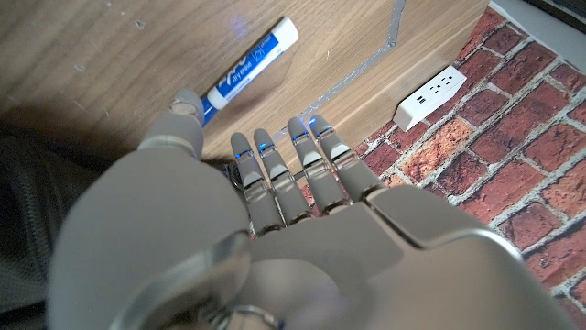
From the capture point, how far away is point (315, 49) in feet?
0.736

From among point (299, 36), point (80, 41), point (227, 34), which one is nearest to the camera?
point (80, 41)

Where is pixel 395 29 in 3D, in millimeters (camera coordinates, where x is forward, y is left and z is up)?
(270, -142, 171)

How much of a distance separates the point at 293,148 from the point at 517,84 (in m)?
0.529

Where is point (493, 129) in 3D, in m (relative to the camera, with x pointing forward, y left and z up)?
(0.459, -0.462, 0.084)

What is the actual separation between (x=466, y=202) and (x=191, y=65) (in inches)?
22.61

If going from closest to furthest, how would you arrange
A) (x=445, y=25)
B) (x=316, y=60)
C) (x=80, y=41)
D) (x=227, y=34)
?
(x=80, y=41)
(x=227, y=34)
(x=316, y=60)
(x=445, y=25)

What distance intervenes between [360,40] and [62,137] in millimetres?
302

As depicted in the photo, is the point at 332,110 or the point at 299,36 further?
the point at 332,110

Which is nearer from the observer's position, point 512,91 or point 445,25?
point 445,25

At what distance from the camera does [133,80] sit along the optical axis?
15.1cm

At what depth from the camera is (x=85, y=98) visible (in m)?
0.144

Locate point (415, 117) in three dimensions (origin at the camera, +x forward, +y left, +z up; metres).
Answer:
(0.459, -0.286, 0.109)

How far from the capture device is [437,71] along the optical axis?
0.457 metres

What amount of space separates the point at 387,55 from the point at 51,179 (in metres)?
0.374

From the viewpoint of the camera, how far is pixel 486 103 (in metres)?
0.475

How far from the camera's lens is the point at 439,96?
0.448 metres

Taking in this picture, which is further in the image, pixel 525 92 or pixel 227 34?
pixel 525 92

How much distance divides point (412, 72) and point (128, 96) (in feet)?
1.470

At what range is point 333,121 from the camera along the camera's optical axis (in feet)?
1.213

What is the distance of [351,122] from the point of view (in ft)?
1.355

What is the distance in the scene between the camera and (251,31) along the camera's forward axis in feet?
0.565

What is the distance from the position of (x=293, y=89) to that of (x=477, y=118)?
1.612 feet
